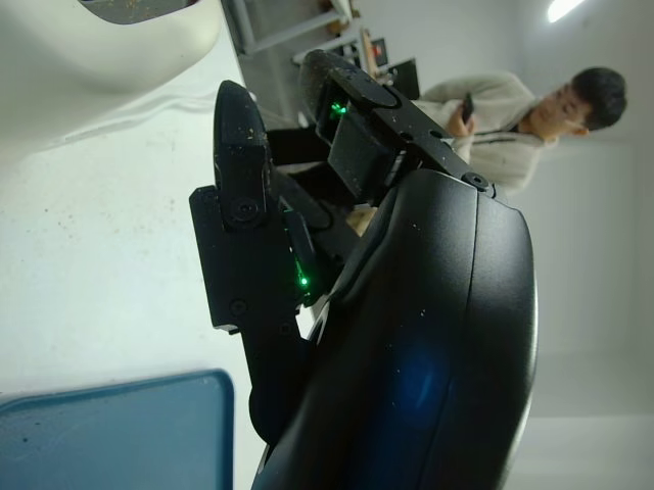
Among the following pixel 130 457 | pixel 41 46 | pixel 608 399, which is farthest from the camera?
pixel 608 399

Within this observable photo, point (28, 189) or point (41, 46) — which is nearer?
point (41, 46)

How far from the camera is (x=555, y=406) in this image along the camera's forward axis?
2.695m

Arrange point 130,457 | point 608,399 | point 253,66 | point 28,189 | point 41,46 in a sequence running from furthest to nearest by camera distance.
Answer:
point 608,399 → point 253,66 → point 130,457 → point 28,189 → point 41,46

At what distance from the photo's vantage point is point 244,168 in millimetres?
80

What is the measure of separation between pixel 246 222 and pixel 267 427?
1.85 inches

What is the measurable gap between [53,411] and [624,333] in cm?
365.3

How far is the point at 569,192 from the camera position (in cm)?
243.5

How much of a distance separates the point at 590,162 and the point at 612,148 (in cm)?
17.1

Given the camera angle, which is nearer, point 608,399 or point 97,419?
point 97,419

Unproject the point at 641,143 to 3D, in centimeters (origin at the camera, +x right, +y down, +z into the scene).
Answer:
(239.7, -71.1, 217.7)

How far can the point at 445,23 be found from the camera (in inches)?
102.26

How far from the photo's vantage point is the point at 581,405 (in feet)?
8.568

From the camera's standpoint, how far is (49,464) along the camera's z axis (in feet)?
0.574

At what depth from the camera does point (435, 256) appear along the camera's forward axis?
2.49 inches

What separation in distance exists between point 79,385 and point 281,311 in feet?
0.709

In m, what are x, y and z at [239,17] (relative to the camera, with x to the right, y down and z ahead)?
(-0.503, -1.467, 2.014)

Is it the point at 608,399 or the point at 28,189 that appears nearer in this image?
the point at 28,189

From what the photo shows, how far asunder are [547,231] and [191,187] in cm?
303.2

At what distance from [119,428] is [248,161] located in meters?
0.243

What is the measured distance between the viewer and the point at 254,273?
75mm

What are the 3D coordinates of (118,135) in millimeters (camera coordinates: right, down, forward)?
(-171, -91, 264)

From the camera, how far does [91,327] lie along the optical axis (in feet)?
0.719
